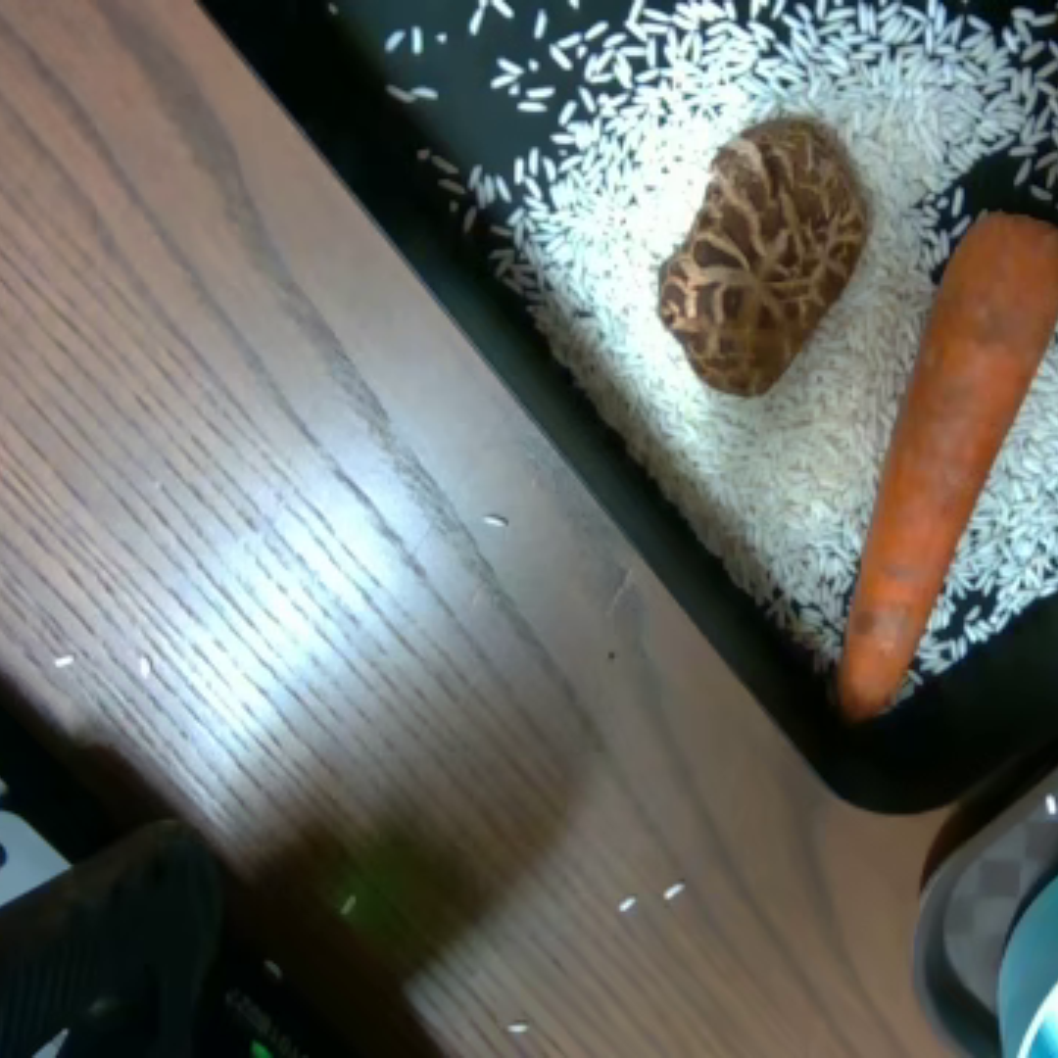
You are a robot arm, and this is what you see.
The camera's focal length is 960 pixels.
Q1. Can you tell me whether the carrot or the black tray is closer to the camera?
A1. carrot

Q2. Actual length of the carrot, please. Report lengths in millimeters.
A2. 130

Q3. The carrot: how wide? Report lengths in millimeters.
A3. 24

